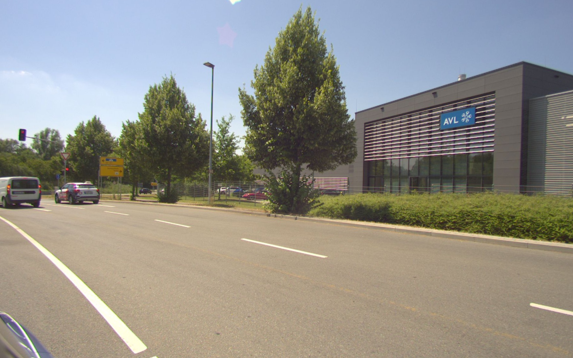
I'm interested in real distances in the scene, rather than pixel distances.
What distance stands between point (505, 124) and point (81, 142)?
49.0m

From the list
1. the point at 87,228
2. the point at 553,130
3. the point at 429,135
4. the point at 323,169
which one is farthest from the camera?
the point at 429,135

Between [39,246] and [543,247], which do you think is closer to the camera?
[543,247]

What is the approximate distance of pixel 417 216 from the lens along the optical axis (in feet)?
43.2

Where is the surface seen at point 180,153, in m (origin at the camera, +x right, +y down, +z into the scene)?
(-8.04, -1.86, 24.05)

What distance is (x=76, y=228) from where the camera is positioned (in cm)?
1047

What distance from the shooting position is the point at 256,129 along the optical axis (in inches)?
567

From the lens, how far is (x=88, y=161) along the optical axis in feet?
146

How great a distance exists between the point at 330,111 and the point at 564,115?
20.0 metres

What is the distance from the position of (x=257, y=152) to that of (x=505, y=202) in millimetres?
9589

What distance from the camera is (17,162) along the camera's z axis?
67820mm

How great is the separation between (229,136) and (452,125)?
23916 millimetres

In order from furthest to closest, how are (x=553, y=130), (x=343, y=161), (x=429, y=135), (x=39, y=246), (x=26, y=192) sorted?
(x=429, y=135) → (x=553, y=130) → (x=26, y=192) → (x=343, y=161) → (x=39, y=246)

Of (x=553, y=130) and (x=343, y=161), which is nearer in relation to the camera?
(x=343, y=161)

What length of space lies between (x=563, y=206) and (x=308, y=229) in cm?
791

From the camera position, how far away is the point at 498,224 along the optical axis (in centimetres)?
1092

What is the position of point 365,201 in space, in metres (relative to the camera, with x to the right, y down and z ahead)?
(3.95, 1.10, 16.02)

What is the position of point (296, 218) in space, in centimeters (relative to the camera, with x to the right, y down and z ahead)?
(38, 142, 1193)

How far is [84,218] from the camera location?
13.5 m

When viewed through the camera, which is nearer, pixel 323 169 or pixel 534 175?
pixel 323 169

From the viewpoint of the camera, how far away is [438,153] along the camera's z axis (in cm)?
3081

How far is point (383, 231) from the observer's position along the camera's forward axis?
8703mm

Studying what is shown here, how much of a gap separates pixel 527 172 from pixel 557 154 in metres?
2.25
